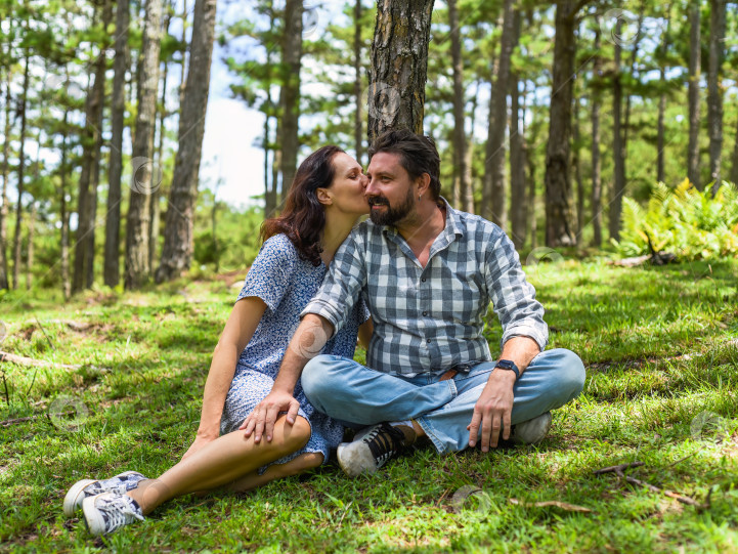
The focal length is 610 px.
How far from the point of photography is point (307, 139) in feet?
66.6

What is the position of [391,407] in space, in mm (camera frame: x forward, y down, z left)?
(2772, 589, -102)

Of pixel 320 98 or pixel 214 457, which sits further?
pixel 320 98

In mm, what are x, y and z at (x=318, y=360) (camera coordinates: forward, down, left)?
(2737, 376, 225)

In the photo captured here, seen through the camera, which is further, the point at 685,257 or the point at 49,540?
the point at 685,257

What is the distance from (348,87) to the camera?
62.9 feet

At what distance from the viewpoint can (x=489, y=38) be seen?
1567cm

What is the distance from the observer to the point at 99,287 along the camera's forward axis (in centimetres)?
1024

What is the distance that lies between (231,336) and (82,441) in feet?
4.06

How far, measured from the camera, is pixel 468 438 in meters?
2.73

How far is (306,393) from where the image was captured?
9.08ft

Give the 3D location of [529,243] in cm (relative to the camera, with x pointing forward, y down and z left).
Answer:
(2678, -148, -703)

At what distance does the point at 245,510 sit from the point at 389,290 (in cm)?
120

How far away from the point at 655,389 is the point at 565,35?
26.9ft

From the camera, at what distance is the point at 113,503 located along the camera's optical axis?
2.32 metres

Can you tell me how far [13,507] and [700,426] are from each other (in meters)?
2.86

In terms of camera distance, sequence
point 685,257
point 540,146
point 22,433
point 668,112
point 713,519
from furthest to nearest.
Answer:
point 540,146
point 668,112
point 685,257
point 22,433
point 713,519

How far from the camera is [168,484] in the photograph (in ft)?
7.99

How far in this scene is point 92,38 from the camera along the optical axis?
11547 mm

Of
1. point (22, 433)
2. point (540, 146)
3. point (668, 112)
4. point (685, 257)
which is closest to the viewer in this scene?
point (22, 433)

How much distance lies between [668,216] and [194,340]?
6999 mm

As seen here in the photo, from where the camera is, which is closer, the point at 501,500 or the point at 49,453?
the point at 501,500

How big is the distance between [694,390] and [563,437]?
0.76 metres
